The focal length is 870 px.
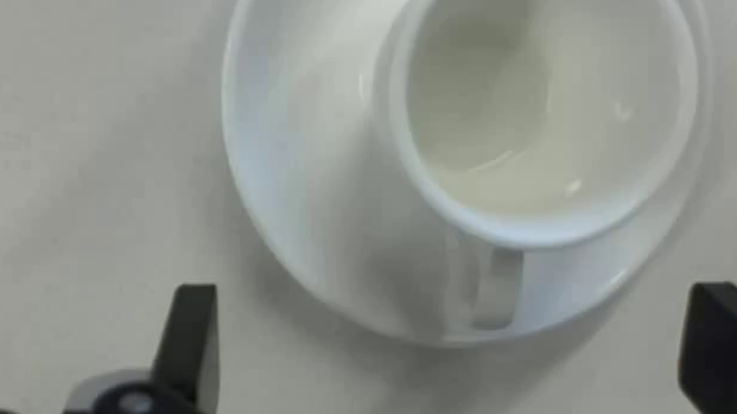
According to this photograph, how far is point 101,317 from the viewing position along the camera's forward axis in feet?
0.698

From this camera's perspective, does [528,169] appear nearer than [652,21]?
No

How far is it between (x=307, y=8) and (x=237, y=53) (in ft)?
0.072

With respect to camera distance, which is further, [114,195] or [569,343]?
[569,343]

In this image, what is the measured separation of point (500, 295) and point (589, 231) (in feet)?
0.076

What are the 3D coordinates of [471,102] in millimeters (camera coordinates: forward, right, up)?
(220, 25, 26)

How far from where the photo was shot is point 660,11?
0.177m

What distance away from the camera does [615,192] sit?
18.4 centimetres

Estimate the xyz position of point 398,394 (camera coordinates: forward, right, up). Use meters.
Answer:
(0.236, 0.008, -0.050)

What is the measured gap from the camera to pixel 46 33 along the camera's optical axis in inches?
7.87

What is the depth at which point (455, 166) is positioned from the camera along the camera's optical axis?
22.1 cm

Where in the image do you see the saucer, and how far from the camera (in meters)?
(300, 68), 0.204 meters

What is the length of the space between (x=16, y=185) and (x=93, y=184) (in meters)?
0.018

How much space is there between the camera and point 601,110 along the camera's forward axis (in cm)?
19.8

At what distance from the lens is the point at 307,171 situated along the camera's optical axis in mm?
206

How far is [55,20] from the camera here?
0.657ft

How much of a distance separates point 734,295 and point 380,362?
103 millimetres
